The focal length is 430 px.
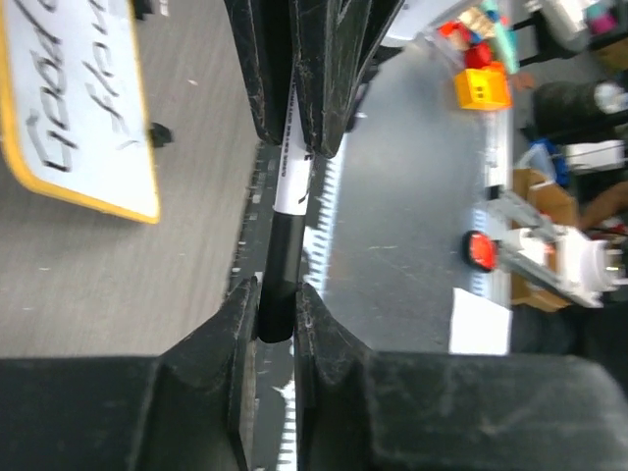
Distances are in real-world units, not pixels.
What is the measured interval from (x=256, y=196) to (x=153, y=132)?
14.6 cm

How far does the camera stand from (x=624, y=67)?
3202mm

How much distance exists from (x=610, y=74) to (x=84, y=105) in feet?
13.913

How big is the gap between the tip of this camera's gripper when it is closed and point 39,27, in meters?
0.207

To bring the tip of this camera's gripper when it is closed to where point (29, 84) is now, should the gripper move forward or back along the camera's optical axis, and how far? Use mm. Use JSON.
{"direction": "forward", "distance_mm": 55}

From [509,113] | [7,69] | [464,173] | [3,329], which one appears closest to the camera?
[7,69]

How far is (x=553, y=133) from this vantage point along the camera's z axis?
3.130 metres

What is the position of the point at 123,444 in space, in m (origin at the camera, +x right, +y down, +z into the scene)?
(-0.017, 0.018, 0.036)

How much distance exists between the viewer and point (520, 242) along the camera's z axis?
2.967 ft

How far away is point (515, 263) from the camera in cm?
85.6

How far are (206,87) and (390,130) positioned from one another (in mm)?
322

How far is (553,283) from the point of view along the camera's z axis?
3.087 feet

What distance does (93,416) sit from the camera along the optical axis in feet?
0.104

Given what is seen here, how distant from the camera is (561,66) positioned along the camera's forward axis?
3375mm

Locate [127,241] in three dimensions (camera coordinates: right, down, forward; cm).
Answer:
(-17.7, 0.6, 38.9)

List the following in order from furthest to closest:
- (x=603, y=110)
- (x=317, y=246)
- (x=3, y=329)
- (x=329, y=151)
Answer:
(x=603, y=110)
(x=317, y=246)
(x=3, y=329)
(x=329, y=151)

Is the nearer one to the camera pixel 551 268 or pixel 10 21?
pixel 10 21

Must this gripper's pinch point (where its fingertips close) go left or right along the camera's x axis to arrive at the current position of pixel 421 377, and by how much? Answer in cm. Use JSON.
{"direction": "right", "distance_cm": 2.3}

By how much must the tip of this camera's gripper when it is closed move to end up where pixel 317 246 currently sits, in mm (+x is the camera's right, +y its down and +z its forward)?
(18, -4, 396)

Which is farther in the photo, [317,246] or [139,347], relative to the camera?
[317,246]

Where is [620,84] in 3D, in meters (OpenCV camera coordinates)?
(2.176, -1.073, 3.181)

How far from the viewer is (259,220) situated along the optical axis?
0.494 metres

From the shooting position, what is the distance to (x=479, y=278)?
79.0cm

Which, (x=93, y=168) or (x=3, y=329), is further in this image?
(x=3, y=329)

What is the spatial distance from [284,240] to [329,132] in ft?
0.115

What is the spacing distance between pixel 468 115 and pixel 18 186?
79.3cm

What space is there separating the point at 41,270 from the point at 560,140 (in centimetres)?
357.9
